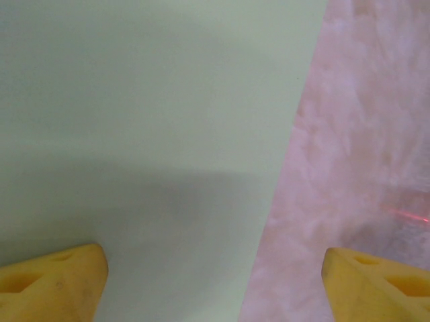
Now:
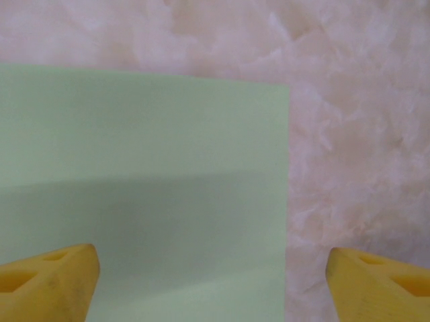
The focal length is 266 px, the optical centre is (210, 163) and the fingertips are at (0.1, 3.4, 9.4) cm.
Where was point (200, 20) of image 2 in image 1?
out of view
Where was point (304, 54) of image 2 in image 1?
[357, 38]
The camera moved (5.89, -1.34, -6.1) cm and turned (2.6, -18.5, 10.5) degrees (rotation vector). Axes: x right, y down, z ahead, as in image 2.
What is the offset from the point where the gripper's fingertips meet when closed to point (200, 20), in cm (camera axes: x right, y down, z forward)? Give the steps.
Match in image 1: out of view, so can't triangulate
Depth ≈ 17.0 cm
Right of the camera ≈ -0.6 cm
Down from the camera ≈ -9.3 cm
From the fingertips = (right, down, depth) - fingertips = (-0.6, -9.3, 17.0) - (0.1, 3.4, 9.4) = (-0.7, -12.7, 7.6) cm
Would the fingertips close on that exact spot? no
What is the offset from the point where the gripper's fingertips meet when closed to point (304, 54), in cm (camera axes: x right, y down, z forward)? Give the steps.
Match in image 1: (357, 38)
Lens distortion: small
Corrected for the turn = (357, 38) rotated by (-2.6, 18.5, -10.5) degrees = (458, -17)
Disparity in x = 458 - 304 = 154 px
Pixels from centre = 458 - 210 = 248 px
Depth = (focal length · move right - pixels from centre · move ahead) / disparity = (266 · 5.89 - 248 · (-6.1)) / 154 = (1566.74 - (-1512.8)) / 154 = 3079.54 / 154 = 20.0 cm
Right of the camera ≈ 7.2 cm
Down from the camera ≈ -8.3 cm
From the fingertips = (right, down, depth) - fingertips = (7.2, -8.3, 20.0) - (0.1, 3.4, 9.4) = (7.1, -11.7, 10.6) cm
Would the fingertips close on that exact spot? no
